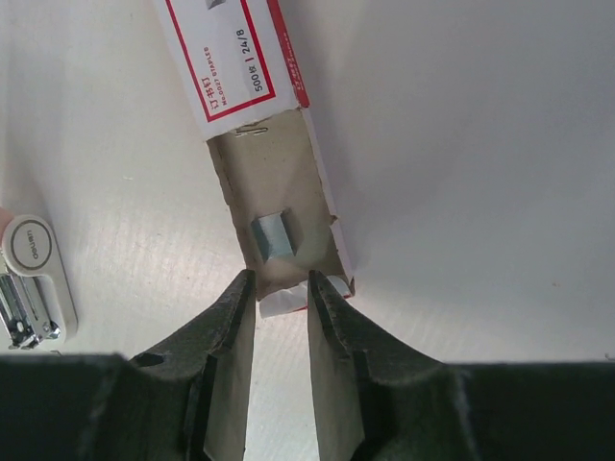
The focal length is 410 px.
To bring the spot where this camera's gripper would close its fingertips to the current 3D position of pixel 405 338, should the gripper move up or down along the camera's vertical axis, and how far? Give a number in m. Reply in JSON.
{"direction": "down", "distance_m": 0.025}

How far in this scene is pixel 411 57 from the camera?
5.39 inches

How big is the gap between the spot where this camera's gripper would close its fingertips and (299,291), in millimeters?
13

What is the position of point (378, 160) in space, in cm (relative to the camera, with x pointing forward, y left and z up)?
(14.7, -2.5, 2.5)

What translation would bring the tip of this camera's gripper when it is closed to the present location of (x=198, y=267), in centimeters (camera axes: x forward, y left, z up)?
(2.1, 3.6, 0.2)

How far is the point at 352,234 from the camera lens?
15.6 cm

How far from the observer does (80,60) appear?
0.503 feet

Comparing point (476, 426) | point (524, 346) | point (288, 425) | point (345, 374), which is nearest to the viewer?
point (476, 426)

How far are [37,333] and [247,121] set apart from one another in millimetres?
134

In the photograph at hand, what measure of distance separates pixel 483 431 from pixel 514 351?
14.6 centimetres

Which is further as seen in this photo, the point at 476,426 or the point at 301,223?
the point at 301,223

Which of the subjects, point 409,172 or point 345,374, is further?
point 409,172

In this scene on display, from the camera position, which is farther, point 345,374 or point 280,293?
point 280,293

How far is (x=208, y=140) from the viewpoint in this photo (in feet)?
0.47

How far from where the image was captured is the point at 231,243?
16.5 cm

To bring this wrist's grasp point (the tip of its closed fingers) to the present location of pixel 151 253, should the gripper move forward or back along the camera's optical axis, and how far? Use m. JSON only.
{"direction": "forward", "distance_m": 0.022}

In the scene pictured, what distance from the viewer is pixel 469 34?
13.3 centimetres

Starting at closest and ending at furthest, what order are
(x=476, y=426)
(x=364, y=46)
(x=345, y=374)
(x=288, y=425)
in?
(x=476, y=426)
(x=345, y=374)
(x=364, y=46)
(x=288, y=425)

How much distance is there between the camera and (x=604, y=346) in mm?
154

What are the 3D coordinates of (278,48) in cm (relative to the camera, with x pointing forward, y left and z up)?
(12.8, 0.9, 5.7)

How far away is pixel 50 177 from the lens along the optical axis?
169 millimetres

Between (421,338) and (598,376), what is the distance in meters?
0.13

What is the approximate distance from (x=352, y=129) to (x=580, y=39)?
0.240 feet

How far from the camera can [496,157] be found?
0.14 meters

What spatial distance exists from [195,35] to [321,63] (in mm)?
42

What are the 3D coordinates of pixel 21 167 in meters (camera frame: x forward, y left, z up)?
(0.169, 0.123, 0.027)

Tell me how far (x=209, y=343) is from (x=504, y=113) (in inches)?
4.63
